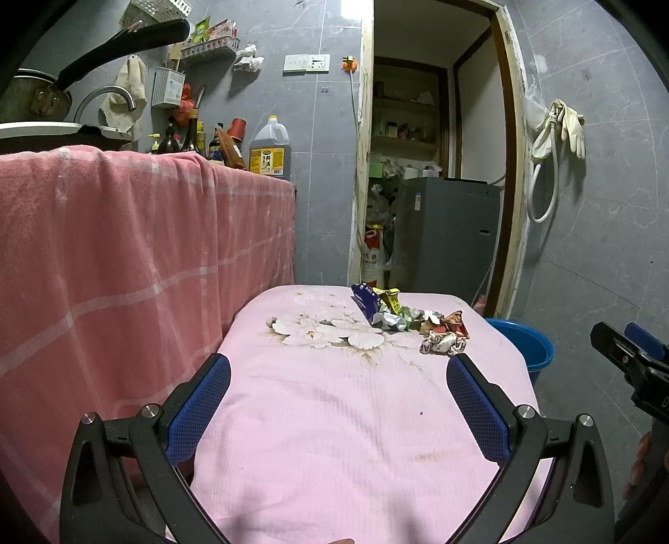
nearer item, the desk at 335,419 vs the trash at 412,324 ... the desk
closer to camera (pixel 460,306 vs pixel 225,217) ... pixel 225,217
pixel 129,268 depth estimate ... 6.1 inches
